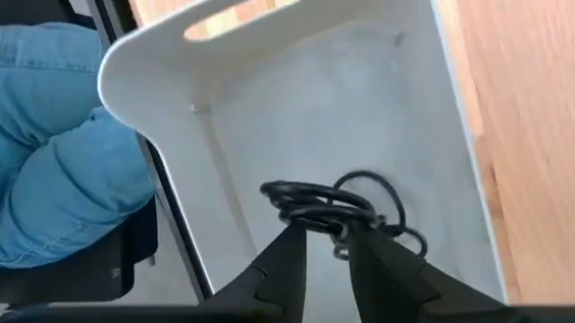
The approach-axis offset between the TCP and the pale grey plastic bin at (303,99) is 11.0 cm.
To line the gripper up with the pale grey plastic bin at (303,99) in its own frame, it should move 0.8 cm to the left and 3.2 cm up.
